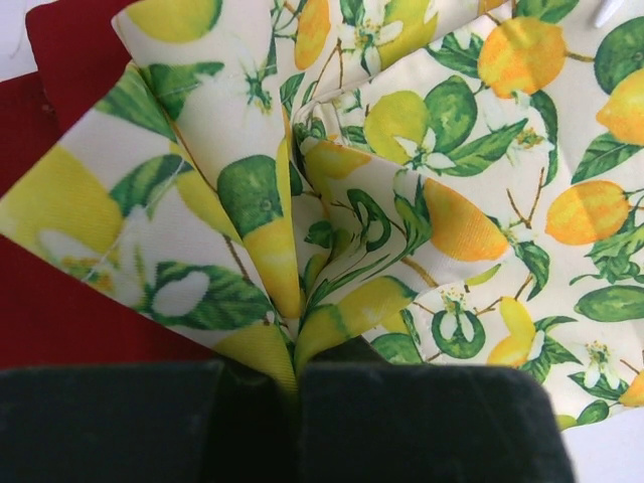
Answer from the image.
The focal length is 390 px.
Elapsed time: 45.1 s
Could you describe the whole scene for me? Dark gripper jaws at the bottom hold a gathered fold of white fabric covered in yellow and orange lemons, green leaves and white blossoms. The rest of the fabric spreads out to the right, and a dark red cloth lies on the left. A pale white surface shows at the edges.
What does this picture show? A dark gripper is pinching a bunched-up piece of white fabric printed with lemons and green leaves, with a dark red cloth beside it.
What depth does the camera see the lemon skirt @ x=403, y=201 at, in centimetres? About 9.5cm.
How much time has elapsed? 45.1 s
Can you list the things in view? Lemon-print fabric, dark red cloth, dark gripper jaws, white surface
